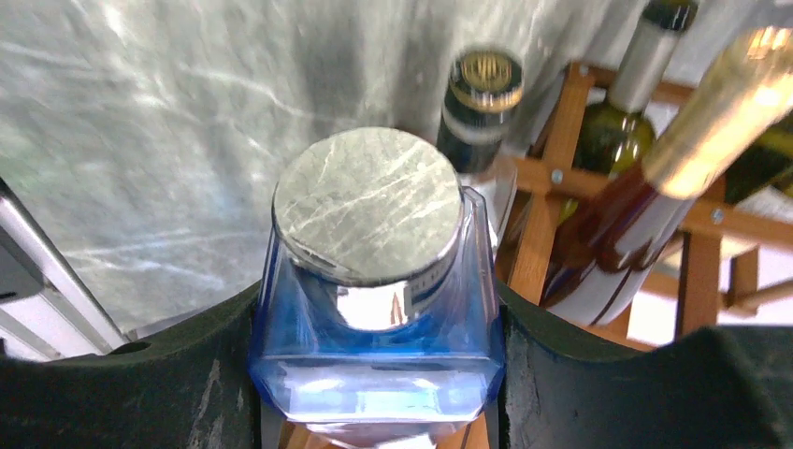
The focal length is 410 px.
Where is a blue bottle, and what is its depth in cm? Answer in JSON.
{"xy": [375, 359], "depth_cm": 8.9}
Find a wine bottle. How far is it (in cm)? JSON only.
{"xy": [612, 236], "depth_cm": 21.8}
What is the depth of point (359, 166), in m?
0.092
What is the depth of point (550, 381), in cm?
6.9
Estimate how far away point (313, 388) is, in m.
0.094
